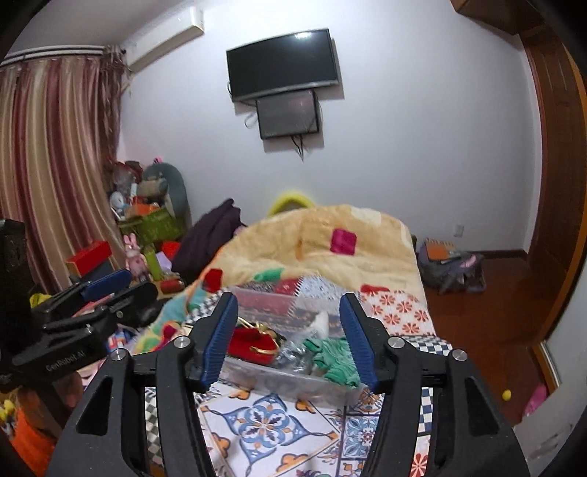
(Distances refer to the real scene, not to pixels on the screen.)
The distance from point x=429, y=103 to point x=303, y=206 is 46.2 inches.
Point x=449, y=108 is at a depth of 40.3 inches.
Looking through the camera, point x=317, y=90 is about 48.4 inches away.
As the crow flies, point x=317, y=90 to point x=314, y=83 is 3.5 inches.
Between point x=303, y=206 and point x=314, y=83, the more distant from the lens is point x=303, y=206.
